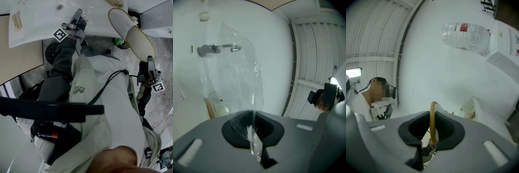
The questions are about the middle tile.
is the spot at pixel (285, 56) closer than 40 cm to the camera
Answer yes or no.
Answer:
no
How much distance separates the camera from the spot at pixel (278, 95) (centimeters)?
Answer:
107.8 cm
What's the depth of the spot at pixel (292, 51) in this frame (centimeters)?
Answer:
113.6 cm
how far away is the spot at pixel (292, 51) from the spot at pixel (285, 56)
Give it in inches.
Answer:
21.9 in
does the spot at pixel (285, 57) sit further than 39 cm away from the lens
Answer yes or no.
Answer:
yes
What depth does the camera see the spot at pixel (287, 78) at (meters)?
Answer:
1.173 m
